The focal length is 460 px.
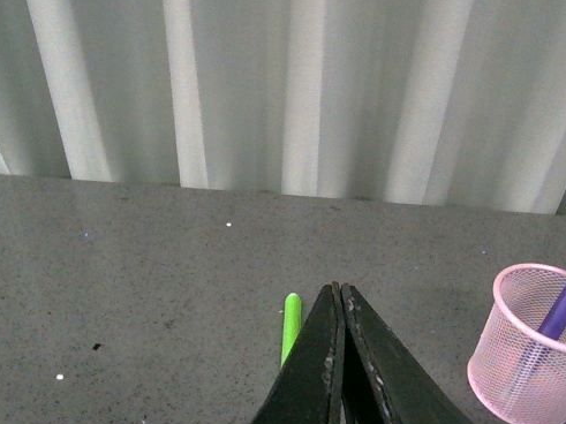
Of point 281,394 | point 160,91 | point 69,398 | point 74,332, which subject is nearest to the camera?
point 281,394

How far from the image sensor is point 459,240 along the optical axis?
0.57m

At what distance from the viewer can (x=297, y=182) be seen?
0.64 metres

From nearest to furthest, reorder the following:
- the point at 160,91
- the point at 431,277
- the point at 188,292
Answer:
the point at 188,292
the point at 431,277
the point at 160,91

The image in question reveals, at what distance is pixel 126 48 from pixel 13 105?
184mm

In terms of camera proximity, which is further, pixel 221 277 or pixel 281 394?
pixel 221 277

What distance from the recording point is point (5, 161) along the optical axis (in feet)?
2.12

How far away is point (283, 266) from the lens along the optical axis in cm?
51.3

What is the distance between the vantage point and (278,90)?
1.941 ft

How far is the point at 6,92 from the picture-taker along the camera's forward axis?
615 millimetres

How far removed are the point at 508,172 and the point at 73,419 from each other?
58.9 centimetres

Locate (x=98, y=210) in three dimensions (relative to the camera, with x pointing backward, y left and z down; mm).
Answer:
(-596, 238, -2)

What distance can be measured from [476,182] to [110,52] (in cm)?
53.1

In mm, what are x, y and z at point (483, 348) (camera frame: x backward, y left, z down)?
(-369, -162, 110)

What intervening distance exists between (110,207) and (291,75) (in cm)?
28.8

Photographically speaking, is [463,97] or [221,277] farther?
[463,97]

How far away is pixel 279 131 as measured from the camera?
0.62 m

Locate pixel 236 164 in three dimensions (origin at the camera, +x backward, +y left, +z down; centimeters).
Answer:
(-65.3, 6.5, -6.8)

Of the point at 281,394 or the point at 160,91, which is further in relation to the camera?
the point at 160,91

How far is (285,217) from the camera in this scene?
598 mm

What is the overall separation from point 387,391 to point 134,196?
1.981 ft

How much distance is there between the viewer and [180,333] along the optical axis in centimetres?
42.5

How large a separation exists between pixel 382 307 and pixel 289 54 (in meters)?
0.31
